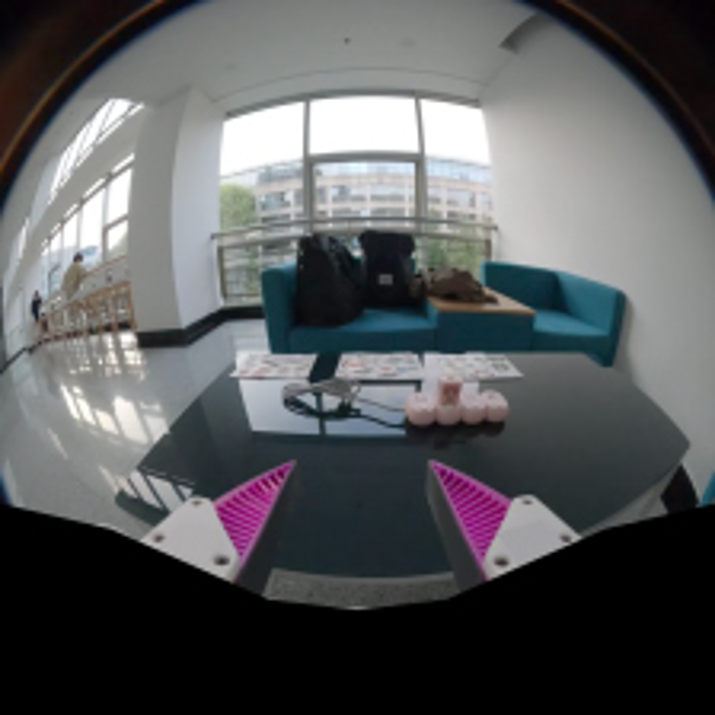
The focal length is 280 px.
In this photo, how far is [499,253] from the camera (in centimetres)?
263.9

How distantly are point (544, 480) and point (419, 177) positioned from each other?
3275mm

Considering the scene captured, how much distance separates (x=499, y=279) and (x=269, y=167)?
9.622 ft

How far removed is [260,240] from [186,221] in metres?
0.971

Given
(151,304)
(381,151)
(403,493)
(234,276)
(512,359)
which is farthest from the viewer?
(234,276)

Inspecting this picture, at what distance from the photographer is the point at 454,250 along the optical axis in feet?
9.508

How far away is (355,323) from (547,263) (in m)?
1.743

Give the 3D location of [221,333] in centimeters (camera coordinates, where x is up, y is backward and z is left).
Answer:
(25.1, -278.8, 148.4)

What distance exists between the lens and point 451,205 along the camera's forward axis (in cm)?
273.9

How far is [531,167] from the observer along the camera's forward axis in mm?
1612

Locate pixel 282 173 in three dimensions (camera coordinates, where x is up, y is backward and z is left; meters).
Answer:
(2.208, -2.757, 0.914)

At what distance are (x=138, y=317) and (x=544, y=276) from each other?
12.702 ft

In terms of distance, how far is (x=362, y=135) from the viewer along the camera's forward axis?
8.239ft

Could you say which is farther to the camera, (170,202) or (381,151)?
(381,151)

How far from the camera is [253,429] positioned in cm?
46.8

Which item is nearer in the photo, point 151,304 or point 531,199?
point 531,199

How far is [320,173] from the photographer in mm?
2779

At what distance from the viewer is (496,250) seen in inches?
107.03

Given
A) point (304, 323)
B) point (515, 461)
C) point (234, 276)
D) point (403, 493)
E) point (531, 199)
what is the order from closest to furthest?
1. point (403, 493)
2. point (515, 461)
3. point (304, 323)
4. point (531, 199)
5. point (234, 276)

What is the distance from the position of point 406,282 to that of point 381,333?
47.2 centimetres

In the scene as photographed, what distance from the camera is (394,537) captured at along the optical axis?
26.9cm

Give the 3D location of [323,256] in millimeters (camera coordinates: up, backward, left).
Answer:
(386, -1032, 132)

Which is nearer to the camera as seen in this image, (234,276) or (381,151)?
(381,151)
